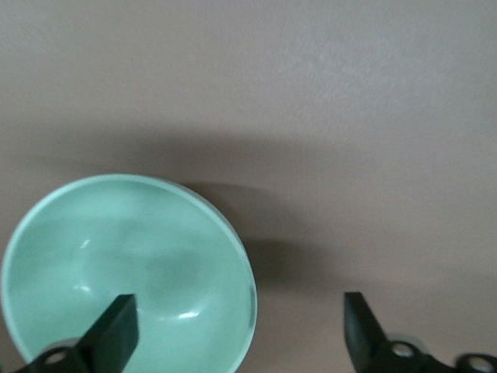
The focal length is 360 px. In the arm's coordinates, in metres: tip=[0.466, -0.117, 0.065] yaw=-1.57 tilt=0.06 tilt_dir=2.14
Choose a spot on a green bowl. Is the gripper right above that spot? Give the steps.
Green bowl: at (124, 269)
Where the gripper would land: (249, 262)
Error right in the image ≈ -0.082 m
Error up in the image ≈ -0.014 m
Image right, in the arm's axes = (cos(yaw), sin(yaw)) = (cos(-1.57), sin(-1.57)) = (0.001, -1.000)
Image up, in the arm's axes = (-sin(yaw), cos(yaw)) = (1.000, 0.001)
Move = error right × image right + error up × image up = -0.082 × (0.001, -1.000) + (-0.014) × (1.000, 0.001) = (-0.014, 0.082) m
New position = tip + move = (0.466, -0.117) + (-0.014, 0.082) = (0.452, -0.035) m
Distance to move = √((-0.014)² + 0.082²) = 0.083 m
Lined up (within 0.02 m)? 0.083 ≥ 0.02, so no
